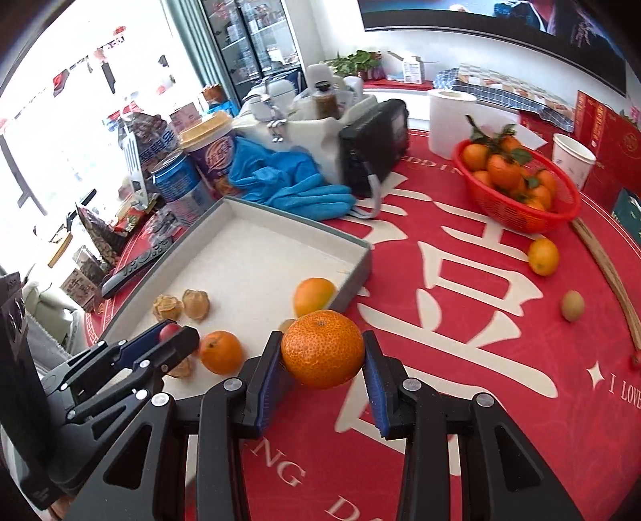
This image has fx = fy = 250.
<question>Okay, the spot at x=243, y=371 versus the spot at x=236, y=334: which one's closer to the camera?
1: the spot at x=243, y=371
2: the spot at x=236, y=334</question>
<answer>1</answer>
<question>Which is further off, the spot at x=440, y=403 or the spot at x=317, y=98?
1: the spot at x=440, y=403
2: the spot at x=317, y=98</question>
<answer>2</answer>
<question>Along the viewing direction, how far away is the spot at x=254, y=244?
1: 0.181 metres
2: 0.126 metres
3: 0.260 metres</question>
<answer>3</answer>
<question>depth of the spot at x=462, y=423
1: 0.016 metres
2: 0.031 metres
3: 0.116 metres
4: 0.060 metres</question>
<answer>4</answer>
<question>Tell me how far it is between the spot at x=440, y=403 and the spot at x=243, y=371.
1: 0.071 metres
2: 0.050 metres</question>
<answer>1</answer>
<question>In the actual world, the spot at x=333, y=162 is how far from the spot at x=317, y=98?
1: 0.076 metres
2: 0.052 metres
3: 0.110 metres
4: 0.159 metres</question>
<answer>1</answer>
